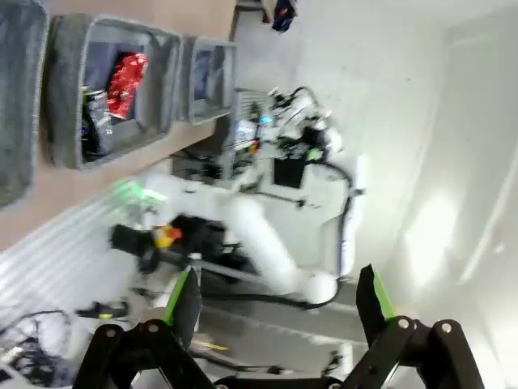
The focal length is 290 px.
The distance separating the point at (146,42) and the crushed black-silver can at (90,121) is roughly 23cm.
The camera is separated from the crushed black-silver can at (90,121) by 38cm.
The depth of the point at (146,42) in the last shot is 50cm.
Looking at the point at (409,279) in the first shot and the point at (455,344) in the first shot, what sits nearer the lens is the point at (455,344) in the first shot.
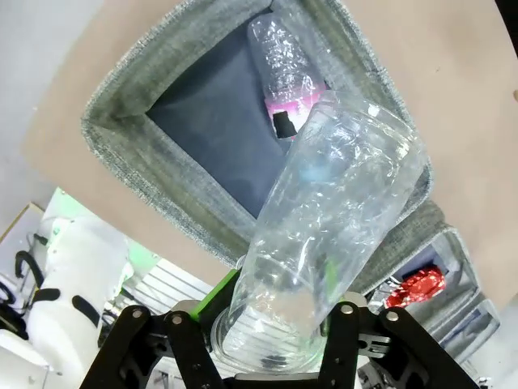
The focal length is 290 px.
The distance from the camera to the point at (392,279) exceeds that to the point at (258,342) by 28cm.
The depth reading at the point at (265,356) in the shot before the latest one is 281cm.
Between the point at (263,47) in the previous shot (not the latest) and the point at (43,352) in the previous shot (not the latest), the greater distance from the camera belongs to the point at (263,47) in the previous shot (not the latest).
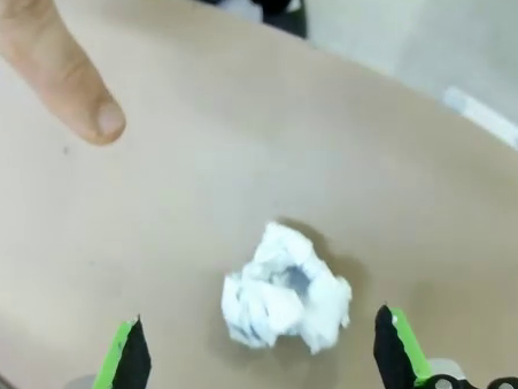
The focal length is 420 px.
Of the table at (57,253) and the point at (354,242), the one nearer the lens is the point at (354,242).
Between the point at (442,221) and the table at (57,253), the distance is 20cm.
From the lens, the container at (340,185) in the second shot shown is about 11cm away.
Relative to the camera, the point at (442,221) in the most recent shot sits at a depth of 17cm.
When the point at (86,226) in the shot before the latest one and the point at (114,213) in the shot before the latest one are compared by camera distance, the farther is the point at (86,226) in the shot before the latest one.
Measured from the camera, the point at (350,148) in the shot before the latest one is 11cm away.
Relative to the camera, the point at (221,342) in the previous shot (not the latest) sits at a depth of 11cm.
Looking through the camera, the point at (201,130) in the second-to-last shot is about 30cm away.
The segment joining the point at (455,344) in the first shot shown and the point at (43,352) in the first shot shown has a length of 80cm.
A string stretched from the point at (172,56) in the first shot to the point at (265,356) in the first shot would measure 301cm.
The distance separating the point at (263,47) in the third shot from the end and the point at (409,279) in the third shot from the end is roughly 314cm.
